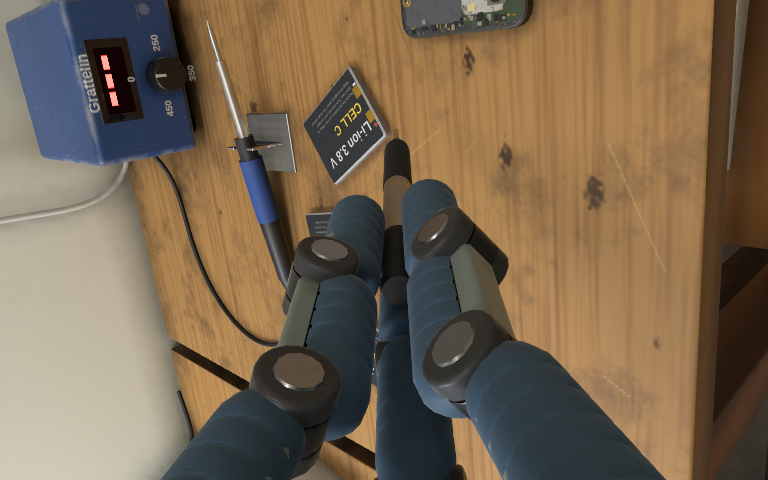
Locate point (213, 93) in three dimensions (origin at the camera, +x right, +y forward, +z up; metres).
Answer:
(-0.129, 0.452, 0.111)

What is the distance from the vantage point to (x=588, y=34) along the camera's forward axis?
0.235 meters

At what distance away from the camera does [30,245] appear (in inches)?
22.33

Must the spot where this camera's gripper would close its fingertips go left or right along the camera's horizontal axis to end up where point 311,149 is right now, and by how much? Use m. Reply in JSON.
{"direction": "left", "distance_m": 0.051}

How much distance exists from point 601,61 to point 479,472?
0.796 feet

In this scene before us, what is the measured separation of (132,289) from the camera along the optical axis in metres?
0.641

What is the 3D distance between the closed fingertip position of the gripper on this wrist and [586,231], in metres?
0.125

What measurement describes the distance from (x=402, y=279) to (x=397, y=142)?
0.097 metres

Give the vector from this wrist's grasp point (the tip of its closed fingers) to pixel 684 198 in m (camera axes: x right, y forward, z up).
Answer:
(0.110, 0.059, 0.017)

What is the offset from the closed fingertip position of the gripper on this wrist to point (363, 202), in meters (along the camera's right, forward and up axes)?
(-0.010, 0.000, 0.012)

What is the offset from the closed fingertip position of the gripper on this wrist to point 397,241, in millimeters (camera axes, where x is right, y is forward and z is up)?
(0, -8, 1)

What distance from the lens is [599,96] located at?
239mm

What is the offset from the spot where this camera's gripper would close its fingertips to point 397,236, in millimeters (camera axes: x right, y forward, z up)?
(0, -6, 3)

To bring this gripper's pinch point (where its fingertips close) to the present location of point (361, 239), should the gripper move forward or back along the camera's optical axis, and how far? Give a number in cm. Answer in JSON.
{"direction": "back", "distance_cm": 2.0}

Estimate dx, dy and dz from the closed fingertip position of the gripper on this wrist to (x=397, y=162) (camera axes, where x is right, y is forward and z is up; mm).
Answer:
(1, 44, 29)

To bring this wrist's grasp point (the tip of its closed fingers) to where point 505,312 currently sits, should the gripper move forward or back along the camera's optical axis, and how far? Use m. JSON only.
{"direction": "back", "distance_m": 0.055}

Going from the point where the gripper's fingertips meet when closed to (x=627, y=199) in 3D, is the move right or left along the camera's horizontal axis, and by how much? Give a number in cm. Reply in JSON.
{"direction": "right", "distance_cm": 9.5}

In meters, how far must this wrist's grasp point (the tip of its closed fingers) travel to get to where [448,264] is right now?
0.044

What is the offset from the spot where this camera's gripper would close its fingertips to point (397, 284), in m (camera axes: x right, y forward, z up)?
(-0.001, -0.021, -0.009)
